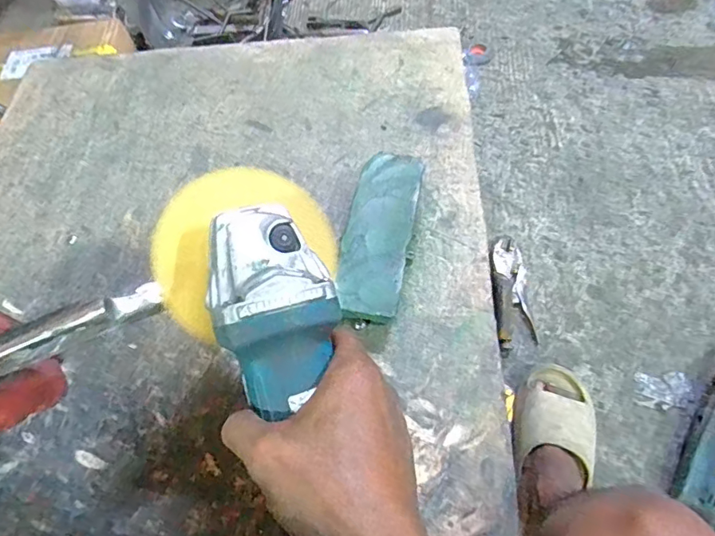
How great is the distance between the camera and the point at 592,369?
34.12 inches

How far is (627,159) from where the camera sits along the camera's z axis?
1.102 meters

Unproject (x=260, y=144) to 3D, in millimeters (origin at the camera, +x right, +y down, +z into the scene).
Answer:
(-113, -144, 590)

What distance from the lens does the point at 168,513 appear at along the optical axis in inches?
16.04

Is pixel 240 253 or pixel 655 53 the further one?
pixel 655 53

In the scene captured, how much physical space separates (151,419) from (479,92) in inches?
42.42

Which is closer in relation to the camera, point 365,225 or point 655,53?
point 365,225

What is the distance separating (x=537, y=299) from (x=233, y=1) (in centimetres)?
116.5

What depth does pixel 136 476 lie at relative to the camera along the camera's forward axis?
42.4cm

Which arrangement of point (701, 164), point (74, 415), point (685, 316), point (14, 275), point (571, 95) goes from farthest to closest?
point (571, 95)
point (701, 164)
point (685, 316)
point (14, 275)
point (74, 415)

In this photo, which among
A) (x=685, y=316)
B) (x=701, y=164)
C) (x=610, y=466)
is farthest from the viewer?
(x=701, y=164)

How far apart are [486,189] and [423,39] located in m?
0.487

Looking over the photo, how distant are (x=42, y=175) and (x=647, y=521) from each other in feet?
2.233

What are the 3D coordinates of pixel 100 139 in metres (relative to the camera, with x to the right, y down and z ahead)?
(-0.319, -0.160, 0.629)

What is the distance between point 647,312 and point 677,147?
1.422 ft

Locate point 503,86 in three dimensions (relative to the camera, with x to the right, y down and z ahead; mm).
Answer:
(359, -445, 1239)

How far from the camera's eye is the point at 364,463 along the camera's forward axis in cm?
24.3

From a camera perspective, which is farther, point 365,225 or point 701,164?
point 701,164

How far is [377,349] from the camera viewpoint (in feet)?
1.500

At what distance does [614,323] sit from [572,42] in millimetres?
813

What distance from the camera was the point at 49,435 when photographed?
0.450 meters

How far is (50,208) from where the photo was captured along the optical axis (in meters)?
0.578

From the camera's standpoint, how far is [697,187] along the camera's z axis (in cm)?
105.3
